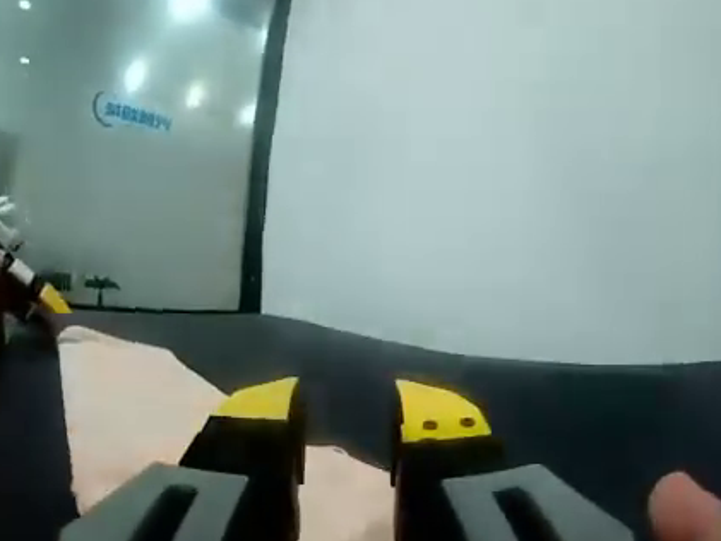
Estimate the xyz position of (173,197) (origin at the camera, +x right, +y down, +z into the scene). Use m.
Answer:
(-0.538, -0.195, 0.930)

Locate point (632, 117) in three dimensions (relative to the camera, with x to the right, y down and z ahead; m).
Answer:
(0.457, -0.232, 0.434)

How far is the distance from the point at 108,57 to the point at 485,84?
0.994 meters

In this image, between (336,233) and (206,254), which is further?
(206,254)

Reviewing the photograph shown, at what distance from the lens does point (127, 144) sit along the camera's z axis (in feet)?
2.634

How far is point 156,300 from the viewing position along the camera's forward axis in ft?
3.015

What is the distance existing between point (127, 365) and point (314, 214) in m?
0.672

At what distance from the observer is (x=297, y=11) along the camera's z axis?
1066 mm

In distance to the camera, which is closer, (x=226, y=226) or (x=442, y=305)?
(x=442, y=305)

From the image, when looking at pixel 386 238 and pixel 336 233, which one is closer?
pixel 386 238

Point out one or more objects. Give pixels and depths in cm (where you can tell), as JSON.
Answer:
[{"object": "plain white wall", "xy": [577, 115], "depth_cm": 50.5}, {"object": "dark-framed glass partition", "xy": [64, 98]}, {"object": "towel", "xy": [149, 408], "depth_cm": 27.7}, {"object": "table", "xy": [577, 408], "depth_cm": 32.3}]

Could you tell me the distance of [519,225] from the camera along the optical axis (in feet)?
1.956

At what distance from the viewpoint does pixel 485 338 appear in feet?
2.103

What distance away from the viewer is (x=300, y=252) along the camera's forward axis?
1.001 m

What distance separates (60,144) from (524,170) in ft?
3.564

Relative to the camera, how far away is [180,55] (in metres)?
0.865

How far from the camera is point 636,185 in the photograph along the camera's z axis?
446 millimetres

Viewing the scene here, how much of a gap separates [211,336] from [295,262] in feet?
1.316
